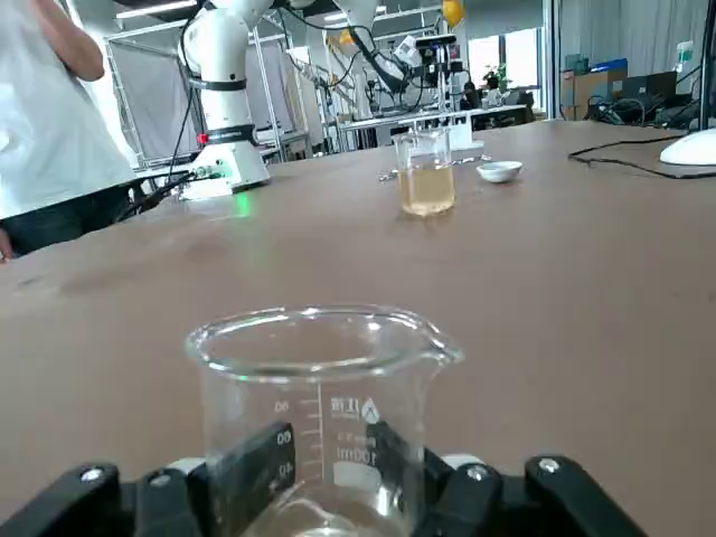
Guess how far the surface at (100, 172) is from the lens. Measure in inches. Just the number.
48.3

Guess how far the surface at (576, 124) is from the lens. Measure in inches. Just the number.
51.4

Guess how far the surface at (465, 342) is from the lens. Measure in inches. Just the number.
10.0

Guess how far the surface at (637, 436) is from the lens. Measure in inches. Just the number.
6.7

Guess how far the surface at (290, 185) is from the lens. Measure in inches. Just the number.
40.5

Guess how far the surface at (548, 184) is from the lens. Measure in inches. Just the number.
24.4

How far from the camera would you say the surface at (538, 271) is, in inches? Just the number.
13.2

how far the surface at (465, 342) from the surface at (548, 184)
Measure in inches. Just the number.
17.8

